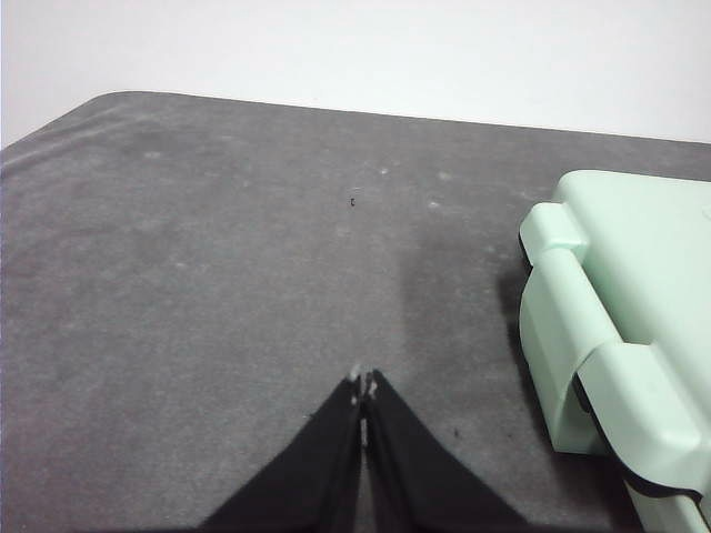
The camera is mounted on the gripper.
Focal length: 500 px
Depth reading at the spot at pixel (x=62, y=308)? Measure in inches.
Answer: Roughly 12.4 in.
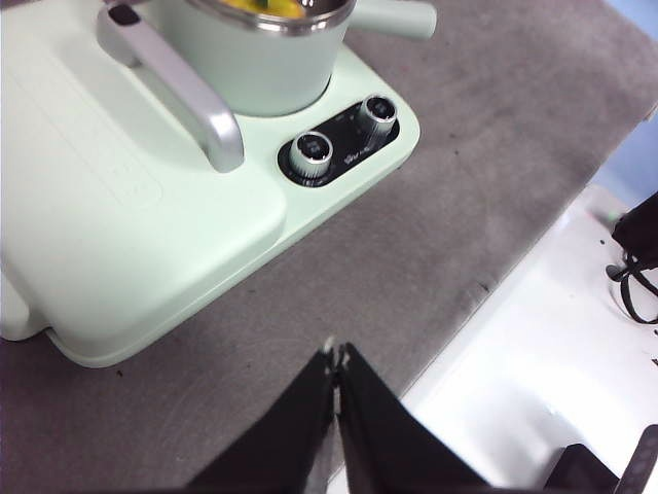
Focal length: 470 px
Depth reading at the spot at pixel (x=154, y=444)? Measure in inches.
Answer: Roughly 12.4 in.
